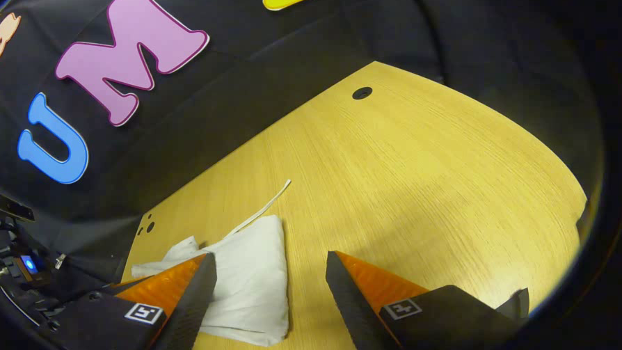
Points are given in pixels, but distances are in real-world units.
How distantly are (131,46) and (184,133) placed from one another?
0.983ft

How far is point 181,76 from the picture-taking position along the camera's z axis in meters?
0.39

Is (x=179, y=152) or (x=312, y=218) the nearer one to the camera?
(x=312, y=218)

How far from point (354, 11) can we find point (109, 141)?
75.6 centimetres

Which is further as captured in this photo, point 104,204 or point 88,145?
point 104,204

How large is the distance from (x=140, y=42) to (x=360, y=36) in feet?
1.72

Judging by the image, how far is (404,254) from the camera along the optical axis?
0.738 feet

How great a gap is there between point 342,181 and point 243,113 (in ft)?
1.14

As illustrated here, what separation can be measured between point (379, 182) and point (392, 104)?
0.20 m

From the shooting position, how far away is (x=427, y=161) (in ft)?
0.93

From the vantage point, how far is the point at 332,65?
20.25 inches

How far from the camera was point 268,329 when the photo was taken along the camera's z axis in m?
0.20

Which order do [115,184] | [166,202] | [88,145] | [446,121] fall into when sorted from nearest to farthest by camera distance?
[446,121]
[88,145]
[115,184]
[166,202]

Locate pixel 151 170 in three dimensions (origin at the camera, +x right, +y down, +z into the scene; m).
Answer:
(-0.475, -0.011, 0.543)

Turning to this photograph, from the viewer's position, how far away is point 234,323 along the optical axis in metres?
0.21

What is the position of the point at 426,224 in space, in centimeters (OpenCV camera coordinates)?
(13.9, 6.6, 23.2)

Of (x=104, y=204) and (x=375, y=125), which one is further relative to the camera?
(x=104, y=204)

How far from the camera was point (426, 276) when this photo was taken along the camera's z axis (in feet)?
0.63

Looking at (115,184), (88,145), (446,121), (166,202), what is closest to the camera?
(446,121)

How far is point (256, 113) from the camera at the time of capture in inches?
21.70

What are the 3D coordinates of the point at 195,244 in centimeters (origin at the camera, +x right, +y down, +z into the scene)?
(-23.0, 16.9, 39.3)

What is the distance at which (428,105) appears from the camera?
0.35 metres

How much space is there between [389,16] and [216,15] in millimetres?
425
